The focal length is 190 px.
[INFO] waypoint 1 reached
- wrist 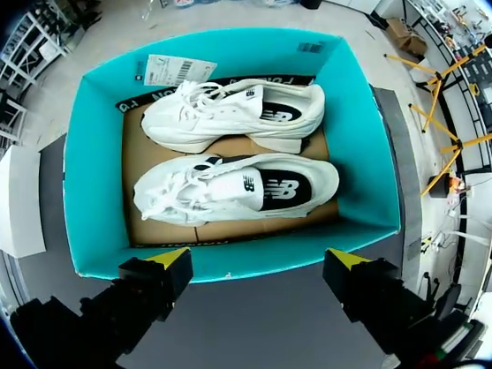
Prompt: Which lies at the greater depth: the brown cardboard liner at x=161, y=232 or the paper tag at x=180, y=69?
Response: the brown cardboard liner

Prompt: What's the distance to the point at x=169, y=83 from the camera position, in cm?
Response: around 26.4 centimeters

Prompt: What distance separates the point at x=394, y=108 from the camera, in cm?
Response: around 34.6 centimeters

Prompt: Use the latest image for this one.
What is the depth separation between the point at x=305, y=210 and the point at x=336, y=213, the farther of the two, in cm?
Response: around 6.9 centimeters

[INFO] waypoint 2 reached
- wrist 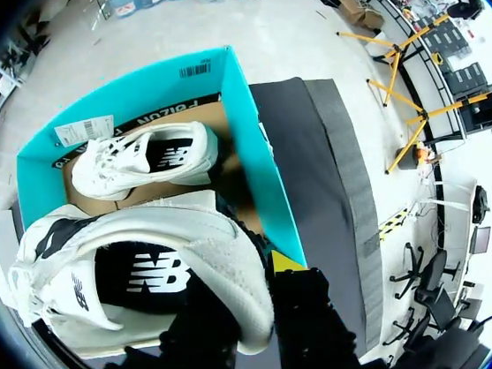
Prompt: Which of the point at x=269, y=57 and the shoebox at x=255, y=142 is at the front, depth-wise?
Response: the shoebox at x=255, y=142

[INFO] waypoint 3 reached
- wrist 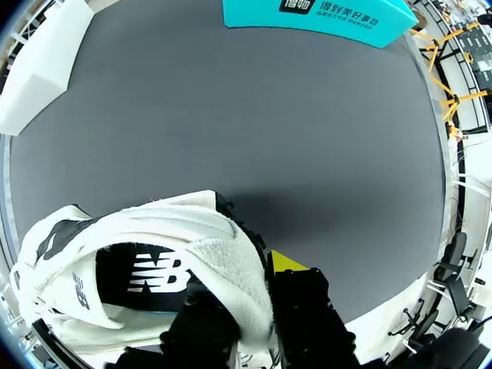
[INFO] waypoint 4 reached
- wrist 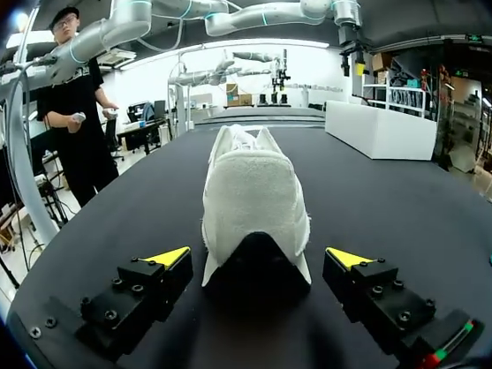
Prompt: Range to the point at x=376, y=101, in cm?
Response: around 314.4 centimeters

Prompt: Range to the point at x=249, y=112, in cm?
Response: around 175.2 centimeters

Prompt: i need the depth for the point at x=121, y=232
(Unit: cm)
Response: around 21.4 centimeters

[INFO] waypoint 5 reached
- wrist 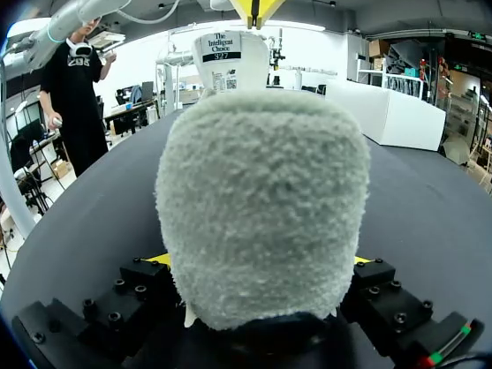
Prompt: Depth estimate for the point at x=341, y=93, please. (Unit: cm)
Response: around 50.6 centimeters

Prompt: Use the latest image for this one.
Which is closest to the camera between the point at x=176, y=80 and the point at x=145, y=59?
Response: the point at x=176, y=80

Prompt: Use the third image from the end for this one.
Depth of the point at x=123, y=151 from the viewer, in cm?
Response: around 26.5 centimeters

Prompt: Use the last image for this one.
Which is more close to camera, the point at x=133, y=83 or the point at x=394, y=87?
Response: the point at x=394, y=87

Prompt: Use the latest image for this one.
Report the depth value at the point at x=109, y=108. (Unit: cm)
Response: around 345.4 centimeters

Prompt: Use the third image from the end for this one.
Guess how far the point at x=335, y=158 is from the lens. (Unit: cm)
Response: around 29.1 centimeters

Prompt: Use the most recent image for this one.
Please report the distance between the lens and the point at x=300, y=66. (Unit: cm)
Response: around 323.4 centimeters

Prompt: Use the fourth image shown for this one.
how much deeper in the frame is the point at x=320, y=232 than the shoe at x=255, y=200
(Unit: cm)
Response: around 10.0 centimeters

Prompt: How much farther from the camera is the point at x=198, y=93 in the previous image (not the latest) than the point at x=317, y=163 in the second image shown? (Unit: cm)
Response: 372.8 centimeters

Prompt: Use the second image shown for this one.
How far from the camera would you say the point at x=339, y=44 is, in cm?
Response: around 134.0 centimeters

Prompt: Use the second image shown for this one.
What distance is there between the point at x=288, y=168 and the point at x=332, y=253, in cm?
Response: around 21.2 centimeters

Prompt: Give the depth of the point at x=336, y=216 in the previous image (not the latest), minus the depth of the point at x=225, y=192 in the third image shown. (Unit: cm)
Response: -5.7 centimeters

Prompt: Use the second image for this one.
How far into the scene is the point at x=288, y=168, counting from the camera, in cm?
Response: around 34.8 centimeters

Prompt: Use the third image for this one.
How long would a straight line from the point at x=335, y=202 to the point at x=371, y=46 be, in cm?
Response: around 41.0 centimeters

